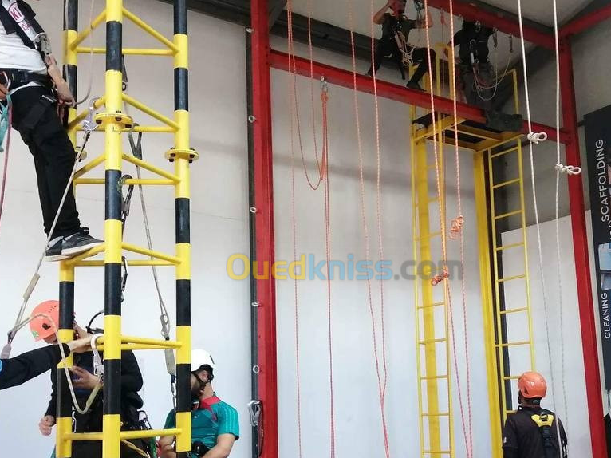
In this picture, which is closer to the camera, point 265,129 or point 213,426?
point 213,426

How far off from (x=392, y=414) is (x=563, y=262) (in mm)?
3050

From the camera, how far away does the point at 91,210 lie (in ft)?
25.2

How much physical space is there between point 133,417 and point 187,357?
172cm

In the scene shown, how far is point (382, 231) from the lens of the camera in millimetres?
9963

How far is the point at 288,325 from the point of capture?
8860 mm

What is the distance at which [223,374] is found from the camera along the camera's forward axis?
818 centimetres

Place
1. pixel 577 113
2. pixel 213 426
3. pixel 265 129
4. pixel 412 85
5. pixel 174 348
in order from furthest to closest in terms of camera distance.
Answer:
pixel 577 113 → pixel 412 85 → pixel 265 129 → pixel 213 426 → pixel 174 348

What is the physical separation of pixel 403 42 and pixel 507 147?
3.43 m

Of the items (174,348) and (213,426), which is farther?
(213,426)

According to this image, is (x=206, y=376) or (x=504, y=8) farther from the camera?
(x=504, y=8)

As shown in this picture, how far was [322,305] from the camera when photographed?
9193mm

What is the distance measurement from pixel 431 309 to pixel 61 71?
235 inches

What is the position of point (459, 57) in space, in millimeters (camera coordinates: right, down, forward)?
(1842, -2053, 9148)

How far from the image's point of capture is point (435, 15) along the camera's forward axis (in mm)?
9692

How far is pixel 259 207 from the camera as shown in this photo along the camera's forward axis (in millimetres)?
6724

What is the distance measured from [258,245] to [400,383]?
12.6 ft

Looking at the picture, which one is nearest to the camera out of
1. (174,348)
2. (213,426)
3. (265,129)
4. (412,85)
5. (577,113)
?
(174,348)

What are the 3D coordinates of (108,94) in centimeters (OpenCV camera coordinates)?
(-80, -54, 318)

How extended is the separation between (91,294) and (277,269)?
230 cm

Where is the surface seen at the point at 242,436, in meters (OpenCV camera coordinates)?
(-0.68, 2.25, 8.17)

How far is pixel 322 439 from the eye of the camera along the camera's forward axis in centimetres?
882

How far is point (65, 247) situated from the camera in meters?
3.36
